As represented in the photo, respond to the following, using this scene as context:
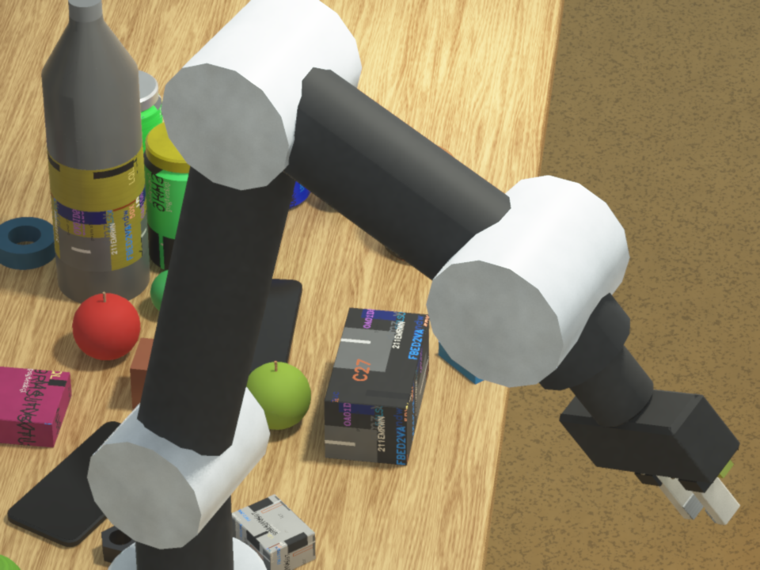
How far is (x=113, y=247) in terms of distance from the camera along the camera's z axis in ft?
9.96

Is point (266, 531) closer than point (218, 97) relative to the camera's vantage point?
No

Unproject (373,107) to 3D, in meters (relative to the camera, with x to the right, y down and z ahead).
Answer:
(-0.005, -0.126, 2.328)

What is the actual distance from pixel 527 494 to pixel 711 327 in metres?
0.42

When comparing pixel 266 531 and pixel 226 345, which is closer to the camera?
pixel 226 345

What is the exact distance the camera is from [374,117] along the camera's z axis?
2.32 metres

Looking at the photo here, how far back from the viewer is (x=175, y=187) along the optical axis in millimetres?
3043

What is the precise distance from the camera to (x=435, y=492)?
285.3 centimetres

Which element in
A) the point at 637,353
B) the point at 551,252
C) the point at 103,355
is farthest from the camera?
the point at 637,353

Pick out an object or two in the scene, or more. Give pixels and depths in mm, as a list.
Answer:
- box [377, 386]: 2867 mm
- bottle [95, 160]: 2973 mm

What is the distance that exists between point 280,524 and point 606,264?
23.30 inches

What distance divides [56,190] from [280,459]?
1.127 ft

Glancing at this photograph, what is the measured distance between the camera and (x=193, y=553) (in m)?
2.64

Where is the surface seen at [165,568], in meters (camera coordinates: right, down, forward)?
(-0.174, 0.230, 2.654)

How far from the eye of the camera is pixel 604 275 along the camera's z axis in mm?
2277

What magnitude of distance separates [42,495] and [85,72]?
38.6 cm

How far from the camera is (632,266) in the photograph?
4.38 metres

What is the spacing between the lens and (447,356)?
3.00 m
